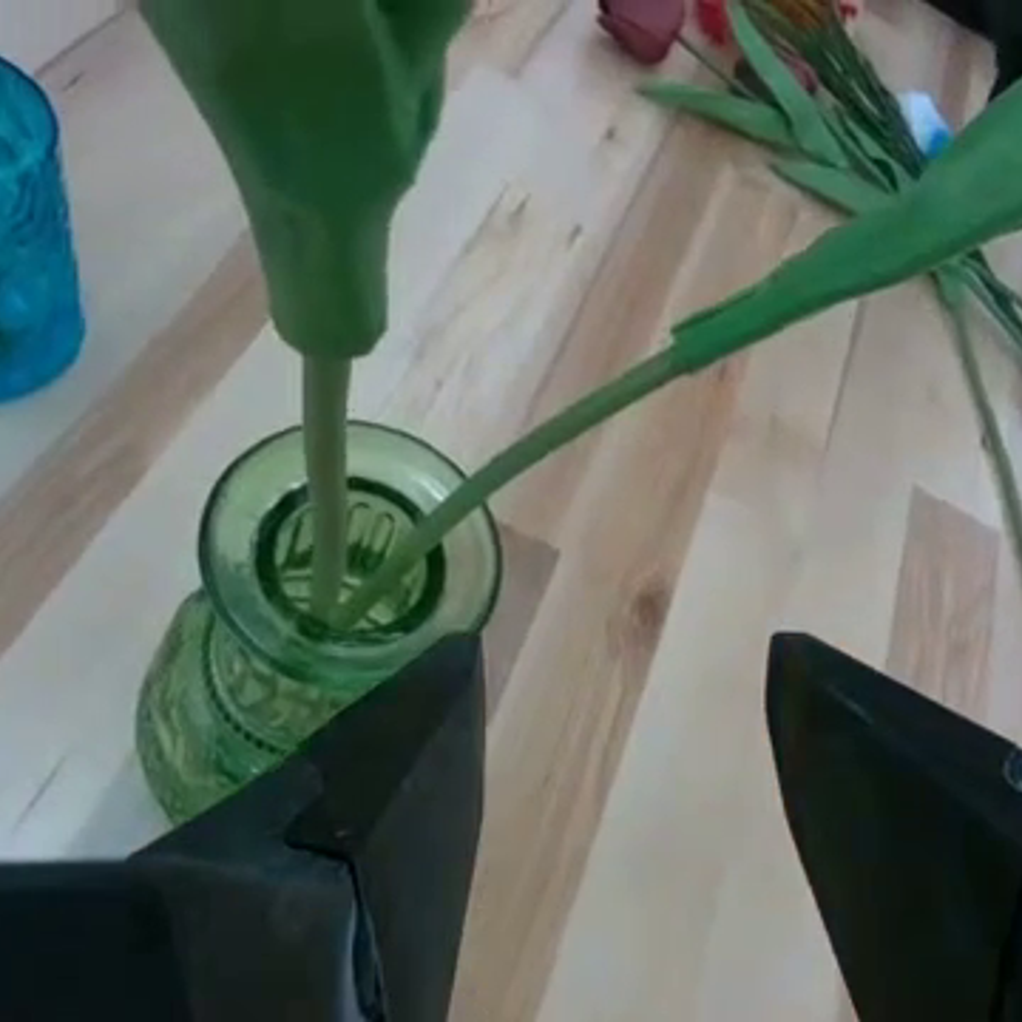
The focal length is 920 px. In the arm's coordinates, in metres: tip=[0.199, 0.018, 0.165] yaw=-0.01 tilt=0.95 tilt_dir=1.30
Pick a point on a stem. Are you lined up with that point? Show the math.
Stem: at (455, 509)
Spot straight below the gripper: (363, 908)
Offset right in the image: about -0.016 m (measured parallel to the ground, though from here the point appears right of the landing spot)
Offset up in the image: about 0.035 m
Image right, in the arm's axes = (cos(yaw), sin(yaw)) = (cos(-0.01), sin(-0.01)) = (1.000, -0.010)
Image up, in the arm's axes = (-sin(yaw), cos(yaw)) = (0.010, 1.000)
Move = offset right * image right + offset up * image up = -0.016 * (1.000, -0.010) + 0.035 * (0.010, 1.000) = (-0.016, 0.035) m
New position = tip + move = (0.199, 0.018) + (-0.016, 0.035) = (0.183, 0.053) m
Length of the move = sqrt((-0.016)^2 + 0.035^2) = 0.038 m
Lined up (within 0.02 m)? 0.038 >= 0.02, so no
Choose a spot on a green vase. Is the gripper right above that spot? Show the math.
Green vase: at (259, 677)
Spot straight below the gripper: (363, 908)
Offset right in the image: about -0.040 m
Offset up in the image: about 0.013 m
Image right, in the arm's axes = (cos(yaw), sin(yaw)) = (cos(-0.01), sin(-0.01)) = (1.000, -0.010)
Image up, in the arm's axes = (-sin(yaw), cos(yaw)) = (0.010, 1.000)
Move = offset right * image right + offset up * image up = -0.040 * (1.000, -0.010) + 0.013 * (0.010, 1.000) = (-0.040, 0.013) m
New position = tip + move = (0.199, 0.018) + (-0.040, 0.013) = (0.159, 0.031) m
Length of the move = sqrt((-0.040)^2 + 0.013^2) = 0.042 m
Lined up (within 0.02 m)? 0.042 >= 0.02, so no
